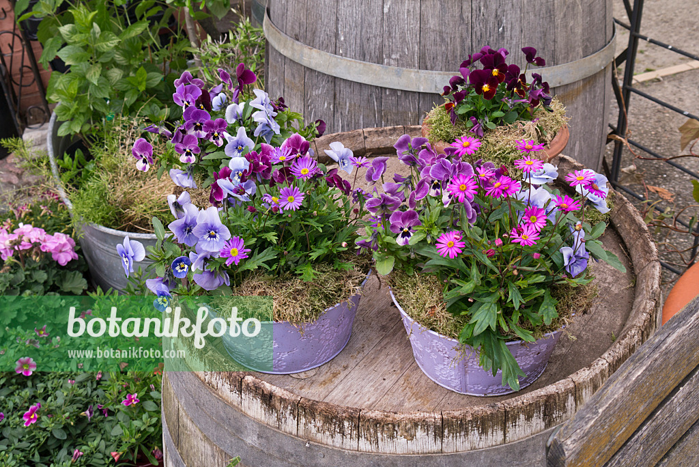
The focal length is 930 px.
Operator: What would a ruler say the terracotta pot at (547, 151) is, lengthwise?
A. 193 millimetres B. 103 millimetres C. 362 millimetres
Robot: A
